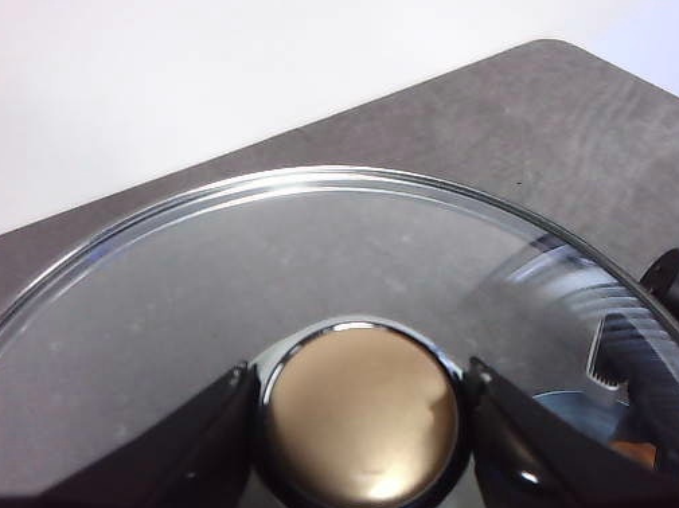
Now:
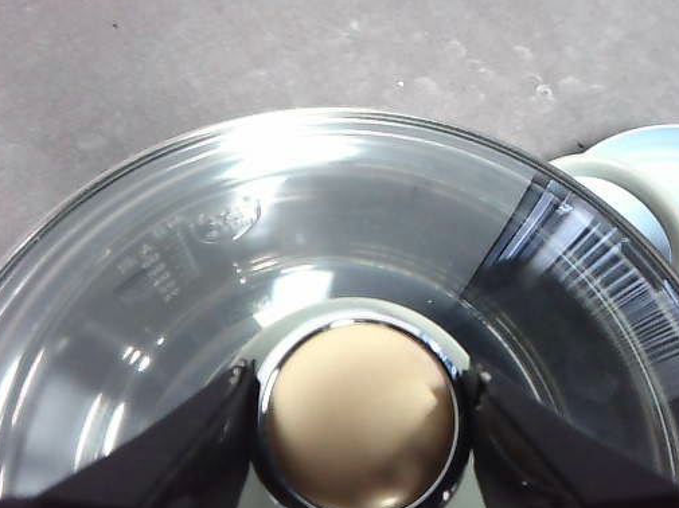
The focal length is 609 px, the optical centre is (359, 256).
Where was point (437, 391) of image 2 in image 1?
moved
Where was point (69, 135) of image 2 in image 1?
hidden
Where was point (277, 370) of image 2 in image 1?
moved
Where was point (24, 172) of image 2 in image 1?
hidden
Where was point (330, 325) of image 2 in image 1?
moved
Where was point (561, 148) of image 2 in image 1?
hidden
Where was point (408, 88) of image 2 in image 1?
hidden
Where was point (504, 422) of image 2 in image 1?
on the gripper
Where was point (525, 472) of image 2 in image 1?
on the gripper
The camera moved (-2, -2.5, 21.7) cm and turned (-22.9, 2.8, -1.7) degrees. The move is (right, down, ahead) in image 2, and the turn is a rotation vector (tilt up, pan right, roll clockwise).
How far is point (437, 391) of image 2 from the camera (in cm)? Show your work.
Same point in image 1: it moved, so can't triangulate
Depth by eye ≈ 12.1 cm
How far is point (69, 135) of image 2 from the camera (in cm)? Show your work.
Same point in image 1: hidden, so can't triangulate
Depth by eye ≈ 36.9 cm
